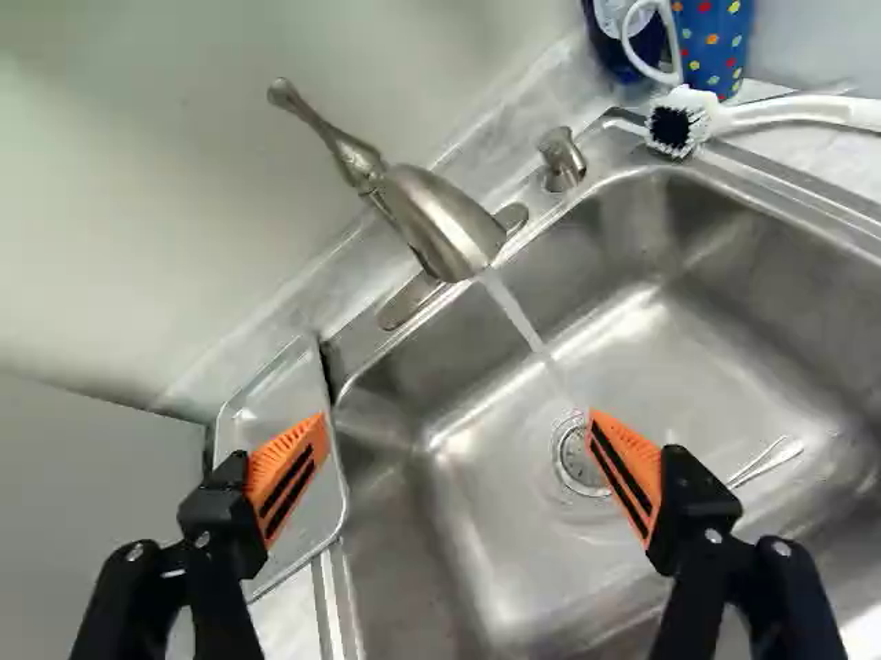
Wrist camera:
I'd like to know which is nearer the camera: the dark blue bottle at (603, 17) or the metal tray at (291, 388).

dark blue bottle

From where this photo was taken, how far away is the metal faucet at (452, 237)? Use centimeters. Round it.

20

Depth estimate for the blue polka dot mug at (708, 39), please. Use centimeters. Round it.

31

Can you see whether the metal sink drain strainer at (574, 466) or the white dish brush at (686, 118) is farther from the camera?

metal sink drain strainer

